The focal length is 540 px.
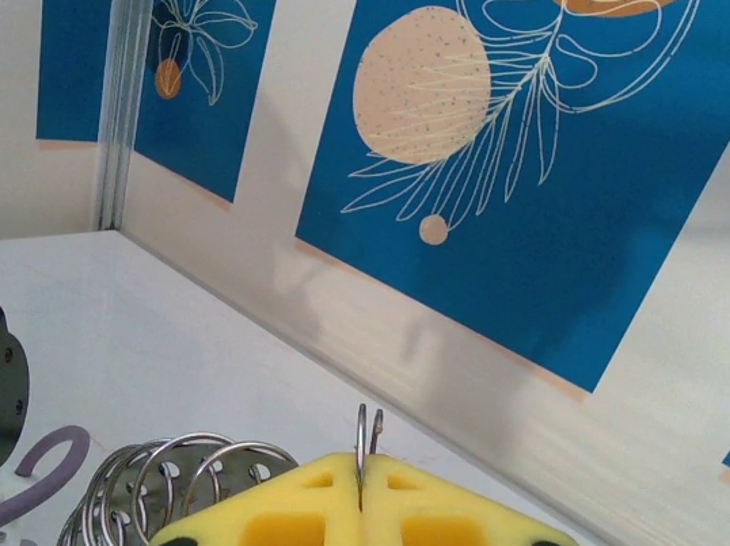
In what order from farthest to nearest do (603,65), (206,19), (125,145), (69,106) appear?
1. (125,145)
2. (69,106)
3. (206,19)
4. (603,65)

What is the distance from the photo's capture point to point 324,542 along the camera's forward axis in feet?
0.211

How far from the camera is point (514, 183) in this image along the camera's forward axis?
56.1 centimetres

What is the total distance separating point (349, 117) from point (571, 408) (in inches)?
16.56

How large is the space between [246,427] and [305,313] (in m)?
0.228

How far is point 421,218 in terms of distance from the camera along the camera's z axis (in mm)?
625

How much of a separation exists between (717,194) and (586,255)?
0.120 metres

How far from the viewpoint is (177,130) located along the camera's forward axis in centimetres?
82.7

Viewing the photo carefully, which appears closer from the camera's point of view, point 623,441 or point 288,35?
point 623,441

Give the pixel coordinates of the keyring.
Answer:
(361, 436)

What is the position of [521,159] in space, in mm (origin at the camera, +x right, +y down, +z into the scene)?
(161, -117, 554)

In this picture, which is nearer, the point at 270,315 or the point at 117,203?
the point at 270,315

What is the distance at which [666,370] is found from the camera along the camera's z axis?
1.668 feet

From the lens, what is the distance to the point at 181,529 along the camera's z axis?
0.065 metres

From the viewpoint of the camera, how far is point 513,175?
561 mm

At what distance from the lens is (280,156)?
0.723 metres

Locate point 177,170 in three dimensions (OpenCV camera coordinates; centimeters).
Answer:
(-29.6, -16.2, 83.9)

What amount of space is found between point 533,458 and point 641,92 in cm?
38.9
